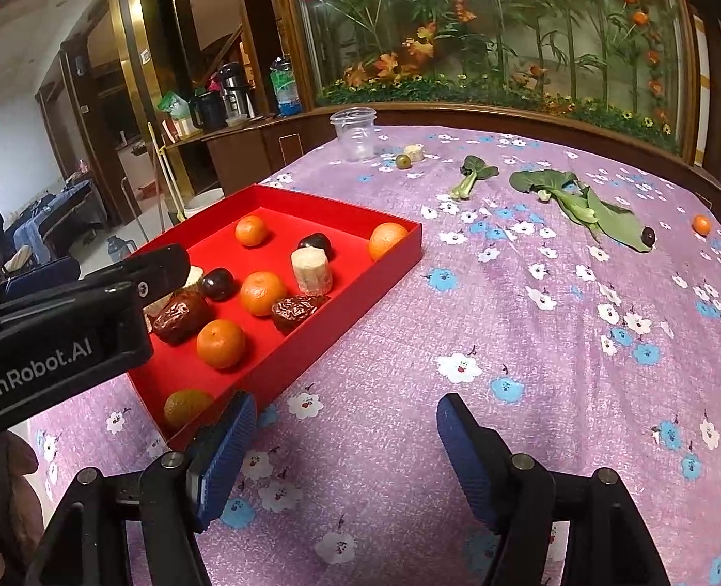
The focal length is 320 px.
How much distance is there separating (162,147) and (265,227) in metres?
1.957

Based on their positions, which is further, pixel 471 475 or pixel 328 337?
pixel 328 337

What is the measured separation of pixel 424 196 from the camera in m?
0.366

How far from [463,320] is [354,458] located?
0.388 feet

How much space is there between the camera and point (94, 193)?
2503 millimetres

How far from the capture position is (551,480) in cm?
6.0

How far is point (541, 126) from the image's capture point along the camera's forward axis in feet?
3.221

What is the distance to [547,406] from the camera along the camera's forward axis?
0.493 feet

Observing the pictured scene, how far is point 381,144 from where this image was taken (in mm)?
575

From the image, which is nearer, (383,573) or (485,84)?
(383,573)

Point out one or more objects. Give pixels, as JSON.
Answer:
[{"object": "dark plum", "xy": [648, 236]}]

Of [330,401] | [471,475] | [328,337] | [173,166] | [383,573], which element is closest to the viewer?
[471,475]

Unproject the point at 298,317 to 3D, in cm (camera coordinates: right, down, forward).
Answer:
(-4.0, 1.5, 20.0)

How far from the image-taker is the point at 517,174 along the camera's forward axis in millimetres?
390

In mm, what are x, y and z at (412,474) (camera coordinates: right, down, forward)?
(26, 88, 135)

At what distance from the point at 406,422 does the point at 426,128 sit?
67.1cm

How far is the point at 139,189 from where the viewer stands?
3.334 m

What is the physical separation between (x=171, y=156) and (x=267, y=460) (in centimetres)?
219.0
